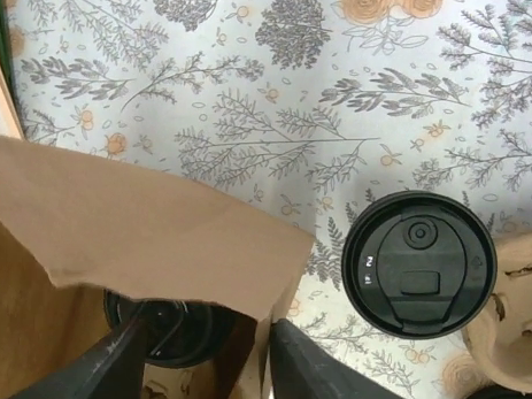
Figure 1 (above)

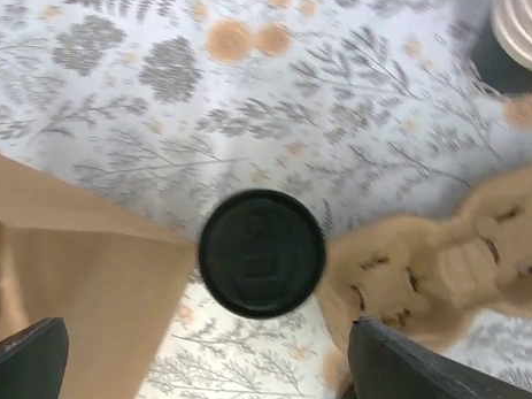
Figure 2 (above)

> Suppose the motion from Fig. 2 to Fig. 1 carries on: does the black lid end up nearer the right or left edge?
right
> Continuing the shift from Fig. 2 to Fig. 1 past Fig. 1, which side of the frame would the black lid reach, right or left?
right
